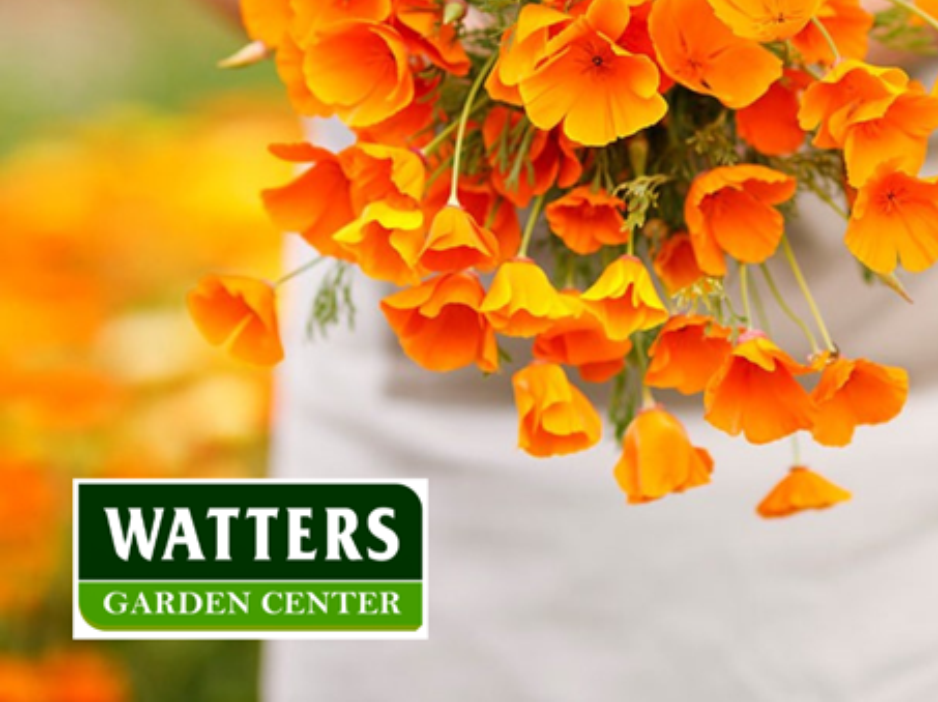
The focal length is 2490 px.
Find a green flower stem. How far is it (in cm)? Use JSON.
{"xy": [462, 125], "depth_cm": 95.8}
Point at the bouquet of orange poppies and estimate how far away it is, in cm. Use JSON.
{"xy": [620, 81], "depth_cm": 92.0}
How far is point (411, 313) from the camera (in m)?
0.961
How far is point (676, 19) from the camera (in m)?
0.931
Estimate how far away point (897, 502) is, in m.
1.275
